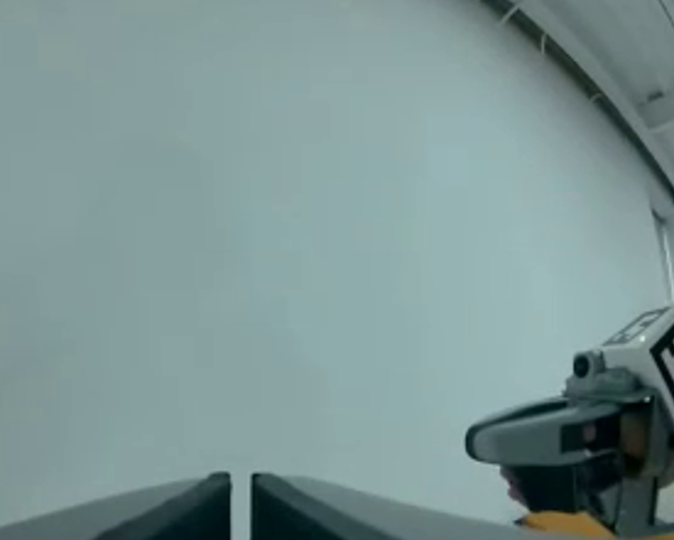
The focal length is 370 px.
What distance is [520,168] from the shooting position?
1.27 m

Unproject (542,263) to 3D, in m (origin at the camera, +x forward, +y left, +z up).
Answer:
(1.242, -0.697, 0.024)

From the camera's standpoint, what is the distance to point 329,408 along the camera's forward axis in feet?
2.23

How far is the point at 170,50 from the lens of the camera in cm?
62.7

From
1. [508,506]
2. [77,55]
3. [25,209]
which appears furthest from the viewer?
[508,506]

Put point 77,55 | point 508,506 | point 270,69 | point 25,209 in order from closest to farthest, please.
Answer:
point 25,209
point 77,55
point 270,69
point 508,506

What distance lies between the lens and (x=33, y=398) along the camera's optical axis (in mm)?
390

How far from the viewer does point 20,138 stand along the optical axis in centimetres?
43.8

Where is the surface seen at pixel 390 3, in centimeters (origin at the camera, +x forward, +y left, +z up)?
(110.8, -21.6, 86.5)

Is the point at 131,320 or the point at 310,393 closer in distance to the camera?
the point at 131,320

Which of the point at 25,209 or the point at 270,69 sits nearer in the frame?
the point at 25,209

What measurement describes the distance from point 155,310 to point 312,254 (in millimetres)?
320

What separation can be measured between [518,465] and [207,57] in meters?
0.81

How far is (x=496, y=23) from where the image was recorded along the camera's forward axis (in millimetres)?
1511

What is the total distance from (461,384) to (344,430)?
1.200 feet

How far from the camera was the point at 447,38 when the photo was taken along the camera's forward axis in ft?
4.03

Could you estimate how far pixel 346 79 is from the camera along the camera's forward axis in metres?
0.89

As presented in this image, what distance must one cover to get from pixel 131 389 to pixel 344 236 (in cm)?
50.5

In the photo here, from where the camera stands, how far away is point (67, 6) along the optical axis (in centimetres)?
51.5

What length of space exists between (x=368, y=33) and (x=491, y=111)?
51.6 cm

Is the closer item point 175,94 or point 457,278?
point 175,94

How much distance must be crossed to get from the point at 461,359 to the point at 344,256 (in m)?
0.41

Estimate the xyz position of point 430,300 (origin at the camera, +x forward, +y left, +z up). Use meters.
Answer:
(0.892, -0.221, -0.071)
